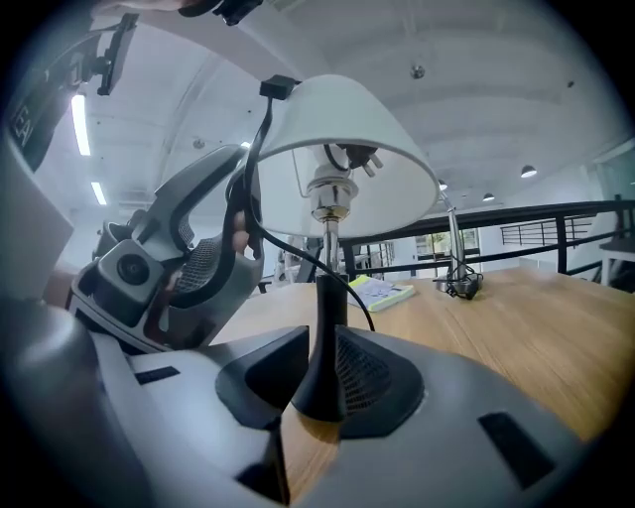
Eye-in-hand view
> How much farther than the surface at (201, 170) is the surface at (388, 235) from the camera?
around 691 mm
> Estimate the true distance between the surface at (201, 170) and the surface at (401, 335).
around 344 mm
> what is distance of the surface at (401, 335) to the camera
around 229 mm
